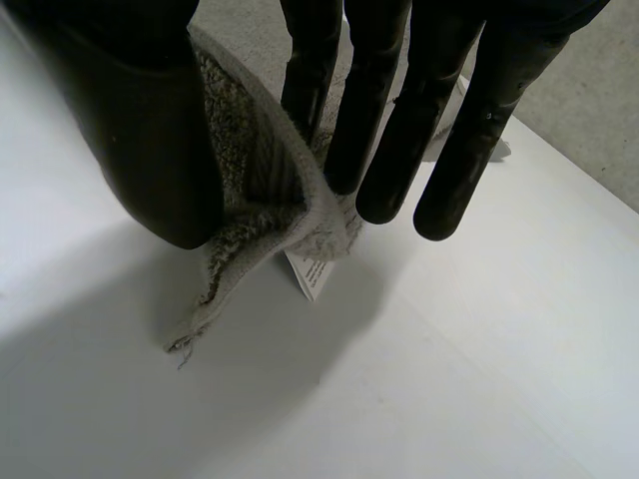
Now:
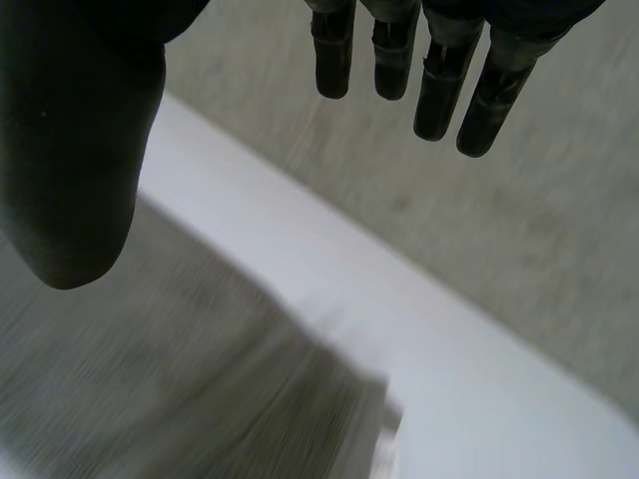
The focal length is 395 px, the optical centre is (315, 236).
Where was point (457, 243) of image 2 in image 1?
[587, 106]
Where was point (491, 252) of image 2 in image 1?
[627, 117]
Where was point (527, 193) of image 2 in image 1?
out of view
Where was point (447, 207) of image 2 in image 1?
[586, 63]
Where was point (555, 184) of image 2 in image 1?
out of view
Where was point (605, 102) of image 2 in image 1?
out of view
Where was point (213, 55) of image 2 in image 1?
out of view
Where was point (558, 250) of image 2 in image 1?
out of view
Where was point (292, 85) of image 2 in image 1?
out of view
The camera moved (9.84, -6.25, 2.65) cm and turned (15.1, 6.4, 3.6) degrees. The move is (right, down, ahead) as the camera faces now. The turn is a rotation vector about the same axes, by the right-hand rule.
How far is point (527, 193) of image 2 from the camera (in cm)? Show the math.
Same point in image 1: out of view, so can't triangulate
Estimated depth ≈ 54.9 cm
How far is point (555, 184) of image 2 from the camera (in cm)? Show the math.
Same point in image 1: out of view, so can't triangulate
Estimated depth ≈ 53.2 cm
